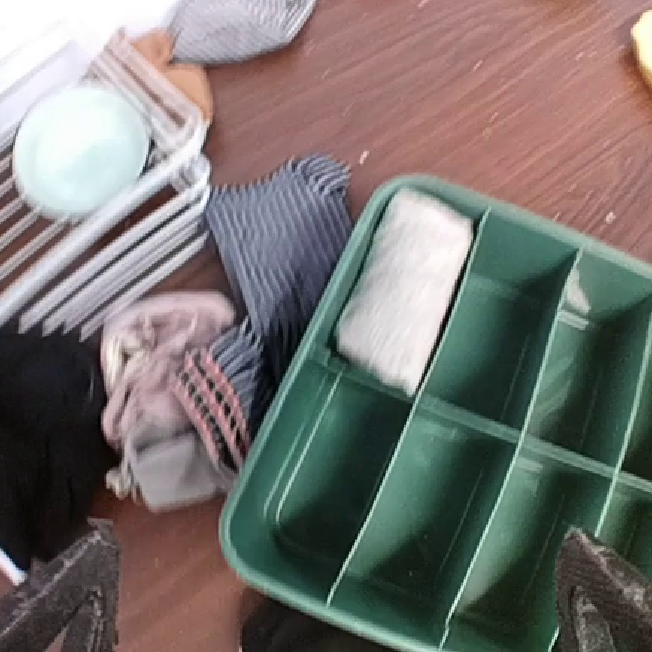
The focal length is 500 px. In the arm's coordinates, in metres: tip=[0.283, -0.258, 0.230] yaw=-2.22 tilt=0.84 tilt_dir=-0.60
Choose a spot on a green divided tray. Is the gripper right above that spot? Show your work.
Green divided tray: pixel (579, 402)
Going straight down, the gripper lands at: (360, 527)
Error right in the image ≈ 0.153 m
Error up in the image ≈ 0.073 m
Image right, in the arm's axes = (cos(yaw), sin(yaw)) = (cos(-2.22), sin(-2.22)) = (-0.605, -0.797)
Image up, in the arm's axes = (-sin(yaw), cos(yaw)) = (0.797, -0.605)
Move = error right × image right + error up × image up = 0.153 × (-0.605, -0.797) + 0.073 × (0.797, -0.605) = (-0.034, -0.166) m
Goal = tip + move = (0.283, -0.258) + (-0.034, -0.166) = (0.249, -0.424) m
Distance to move = √((-0.034)² + (-0.166)²) = 0.169 m
Lined up (within 0.02 m)? 0.169 ≥ 0.02, so no
